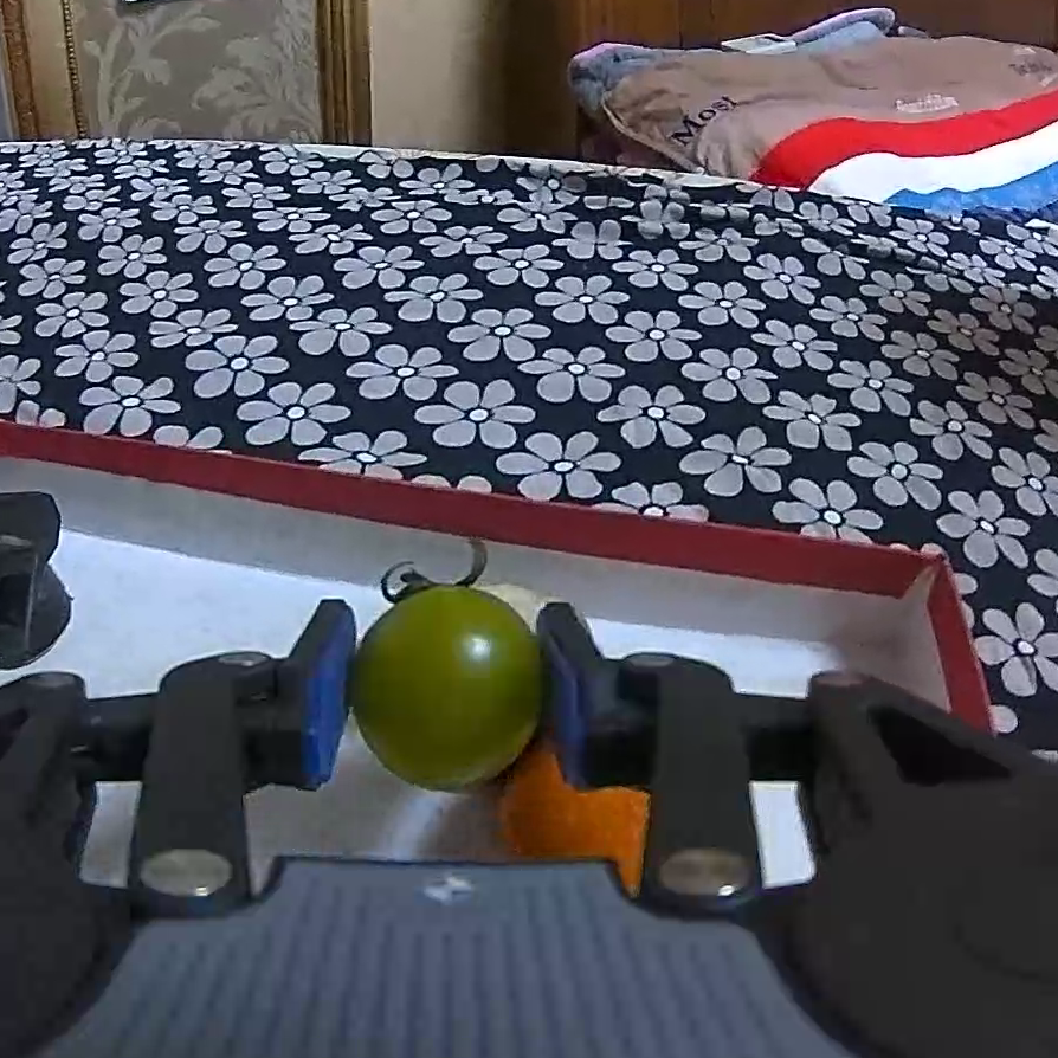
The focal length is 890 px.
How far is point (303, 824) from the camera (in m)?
0.177
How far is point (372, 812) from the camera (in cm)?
18.0
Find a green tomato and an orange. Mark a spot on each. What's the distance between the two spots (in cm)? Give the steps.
Green tomato: at (447, 672), depth ≈ 12.1 cm
Orange: at (546, 817), depth ≈ 15.3 cm
Offset across the image ≈ 4.4 cm
Depth offset = 15.3 - 12.1 = 3.2 cm
Straight-line distance = √(offset across the image² + depth offset²) = √(4.4² + 3.2²) = 5.4 cm
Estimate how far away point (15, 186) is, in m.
0.495
